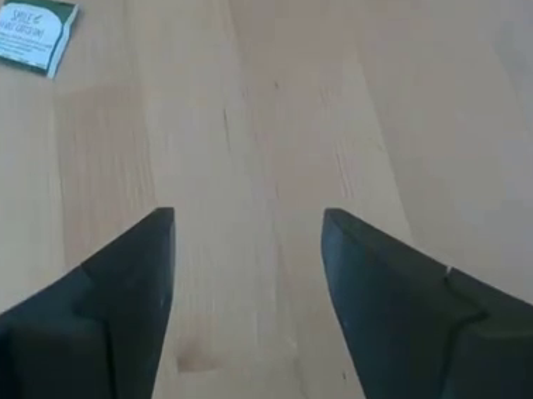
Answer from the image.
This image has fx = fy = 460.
Sideways adjustment for the Truvia packet near (27, 38)?
left 10.3cm
How far should I advance the hand so its fingertips are level with the Truvia packet near (27, 38)?
approx. 14.9cm
I'd like to know the vertical offset, gripper frame, from my fingers' line to the Truvia packet near (27, 38).
up 2.9cm
